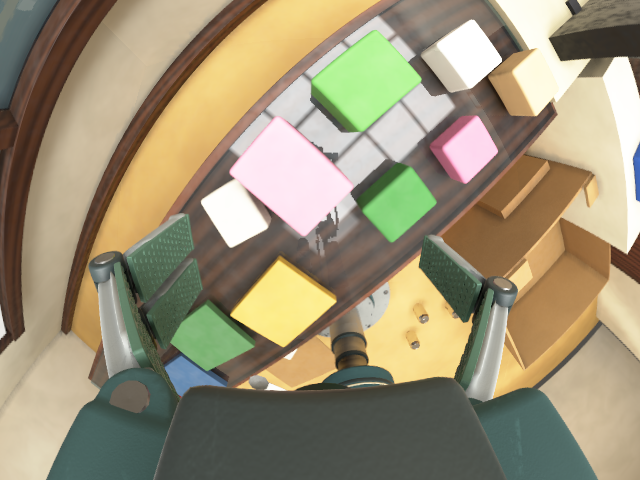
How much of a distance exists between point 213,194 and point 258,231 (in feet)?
0.39

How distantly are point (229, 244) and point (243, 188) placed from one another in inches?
4.86

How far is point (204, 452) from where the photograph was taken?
0.01 m

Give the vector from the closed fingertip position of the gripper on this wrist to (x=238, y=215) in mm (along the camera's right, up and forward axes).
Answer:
(-153, 57, 313)

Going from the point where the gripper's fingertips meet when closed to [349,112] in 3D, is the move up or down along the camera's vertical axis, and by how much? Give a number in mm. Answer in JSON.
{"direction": "up", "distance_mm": 209}

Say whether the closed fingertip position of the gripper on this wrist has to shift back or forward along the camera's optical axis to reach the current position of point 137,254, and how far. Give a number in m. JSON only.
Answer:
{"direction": "back", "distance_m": 0.073}

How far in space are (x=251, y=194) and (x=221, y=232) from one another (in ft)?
0.33

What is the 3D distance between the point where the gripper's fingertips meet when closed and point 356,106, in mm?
296

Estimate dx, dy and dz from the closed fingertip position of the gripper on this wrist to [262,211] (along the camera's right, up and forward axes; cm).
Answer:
(-10.9, 6.7, 33.4)

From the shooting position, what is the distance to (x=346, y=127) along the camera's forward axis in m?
0.46

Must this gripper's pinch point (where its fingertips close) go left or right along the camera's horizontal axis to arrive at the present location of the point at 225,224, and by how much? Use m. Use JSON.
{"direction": "left", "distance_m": 0.183}

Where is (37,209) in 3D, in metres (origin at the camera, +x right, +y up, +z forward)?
(-1.177, 0.127, 0.593)

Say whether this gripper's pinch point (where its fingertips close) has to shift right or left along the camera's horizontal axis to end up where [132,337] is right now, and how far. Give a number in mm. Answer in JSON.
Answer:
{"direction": "left", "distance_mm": 44}

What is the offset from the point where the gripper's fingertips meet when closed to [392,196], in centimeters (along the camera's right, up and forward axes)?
(14.4, 9.1, 29.0)

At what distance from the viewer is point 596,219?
75.9 centimetres

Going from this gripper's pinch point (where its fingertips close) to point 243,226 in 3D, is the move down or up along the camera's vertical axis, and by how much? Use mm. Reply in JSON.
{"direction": "up", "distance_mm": 36}

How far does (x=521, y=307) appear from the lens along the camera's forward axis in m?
1.46

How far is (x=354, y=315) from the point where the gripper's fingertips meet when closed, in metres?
1.07

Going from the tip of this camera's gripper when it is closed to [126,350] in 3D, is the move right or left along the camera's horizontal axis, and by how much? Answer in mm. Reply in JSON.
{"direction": "left", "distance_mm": 46}

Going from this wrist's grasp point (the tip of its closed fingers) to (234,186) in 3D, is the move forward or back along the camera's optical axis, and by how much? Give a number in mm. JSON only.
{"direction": "forward", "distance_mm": 290}
